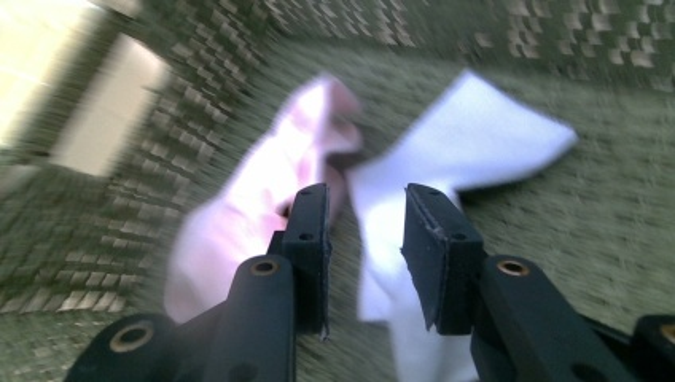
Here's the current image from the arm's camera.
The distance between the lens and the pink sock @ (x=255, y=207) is 18.4 centimeters.
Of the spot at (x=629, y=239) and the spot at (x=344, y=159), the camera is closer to the spot at (x=629, y=239).
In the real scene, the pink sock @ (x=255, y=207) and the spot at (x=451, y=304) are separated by 13.1 centimeters, point to point.
